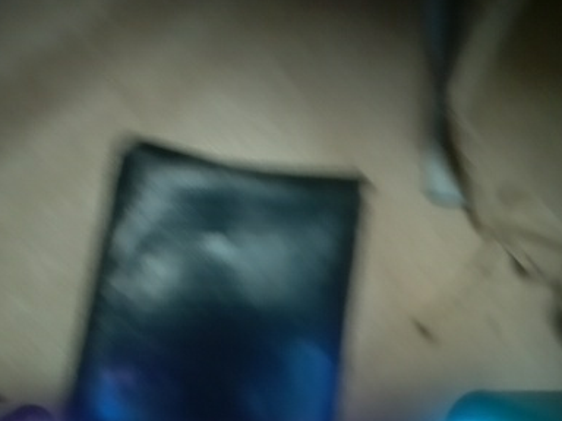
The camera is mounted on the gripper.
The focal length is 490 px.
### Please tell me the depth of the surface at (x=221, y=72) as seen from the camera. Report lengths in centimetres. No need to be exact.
Approximately 10 cm.

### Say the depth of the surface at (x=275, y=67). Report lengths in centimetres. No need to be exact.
Approximately 11 cm.

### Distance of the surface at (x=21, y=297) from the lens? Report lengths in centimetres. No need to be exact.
Approximately 9 cm.

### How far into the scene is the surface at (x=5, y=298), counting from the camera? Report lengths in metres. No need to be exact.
Approximately 0.09 m.

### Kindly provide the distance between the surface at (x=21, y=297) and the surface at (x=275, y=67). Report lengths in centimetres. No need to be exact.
Approximately 7 cm.

